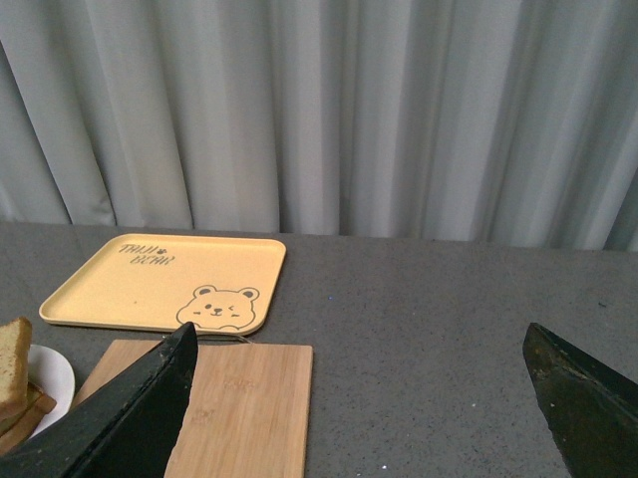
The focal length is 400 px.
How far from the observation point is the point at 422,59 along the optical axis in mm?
587

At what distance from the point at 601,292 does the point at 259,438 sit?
0.52 metres

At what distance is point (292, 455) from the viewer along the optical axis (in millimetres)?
343

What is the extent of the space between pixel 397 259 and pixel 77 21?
1.980ft

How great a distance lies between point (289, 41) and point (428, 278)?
408 millimetres

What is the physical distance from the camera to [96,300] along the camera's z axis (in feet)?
1.84

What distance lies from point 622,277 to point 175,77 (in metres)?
0.75

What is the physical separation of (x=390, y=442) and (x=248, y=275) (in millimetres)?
324

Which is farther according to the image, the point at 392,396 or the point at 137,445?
the point at 392,396

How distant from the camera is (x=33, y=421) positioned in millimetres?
369

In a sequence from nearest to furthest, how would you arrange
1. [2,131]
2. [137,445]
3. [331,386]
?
[137,445] < [331,386] < [2,131]

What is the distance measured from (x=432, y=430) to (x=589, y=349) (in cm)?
24.3

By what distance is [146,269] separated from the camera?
0.62m

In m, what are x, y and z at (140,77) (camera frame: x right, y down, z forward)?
(-0.266, -0.247, 0.583)

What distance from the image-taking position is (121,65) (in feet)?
1.87

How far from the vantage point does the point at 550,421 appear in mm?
89

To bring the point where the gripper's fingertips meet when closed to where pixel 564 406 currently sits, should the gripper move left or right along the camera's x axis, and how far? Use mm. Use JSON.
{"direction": "right", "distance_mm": 45}

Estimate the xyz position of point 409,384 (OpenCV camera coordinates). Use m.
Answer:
(0.097, 0.153, 0.428)

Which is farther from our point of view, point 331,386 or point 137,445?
point 331,386

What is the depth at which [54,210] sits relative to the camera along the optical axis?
0.74 metres

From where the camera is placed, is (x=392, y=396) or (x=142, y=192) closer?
(x=392, y=396)

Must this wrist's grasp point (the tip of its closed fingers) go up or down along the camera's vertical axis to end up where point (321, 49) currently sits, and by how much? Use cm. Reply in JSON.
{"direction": "up", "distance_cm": 30.2}

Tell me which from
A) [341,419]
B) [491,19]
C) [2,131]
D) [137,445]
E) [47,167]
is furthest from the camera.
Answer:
[47,167]

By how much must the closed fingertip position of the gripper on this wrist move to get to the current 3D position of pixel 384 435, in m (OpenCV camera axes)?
(0.054, 0.161, 0.278)

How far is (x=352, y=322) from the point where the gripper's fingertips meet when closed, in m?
0.42

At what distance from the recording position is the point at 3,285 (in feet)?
1.95

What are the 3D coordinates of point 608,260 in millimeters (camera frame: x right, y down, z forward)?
(473, 27, 643)
